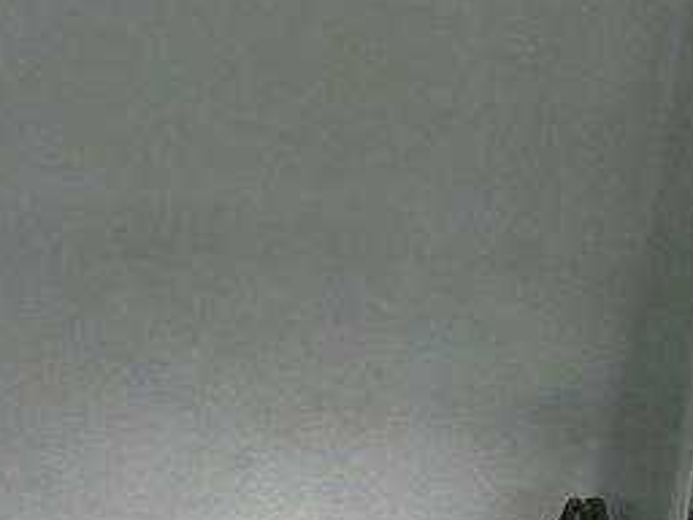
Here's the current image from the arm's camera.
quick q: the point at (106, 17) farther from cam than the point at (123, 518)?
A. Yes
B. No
A. Yes
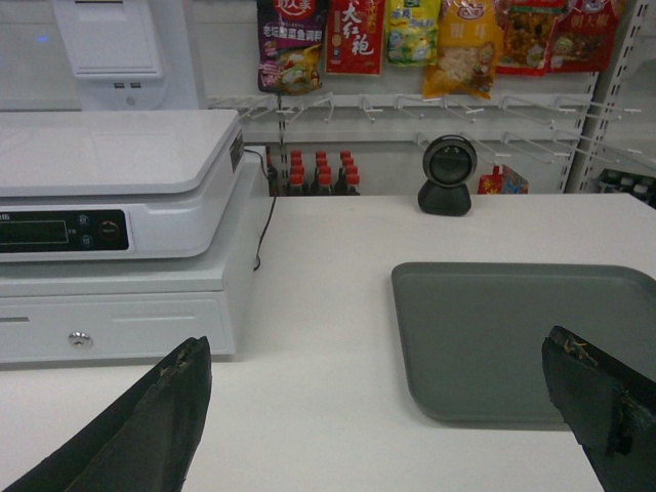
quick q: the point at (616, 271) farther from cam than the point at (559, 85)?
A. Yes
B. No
B. No
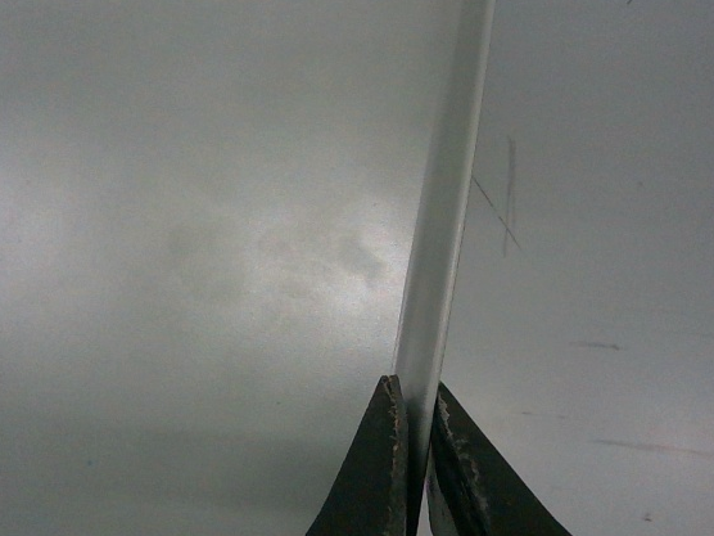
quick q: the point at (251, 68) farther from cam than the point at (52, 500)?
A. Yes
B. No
A. Yes
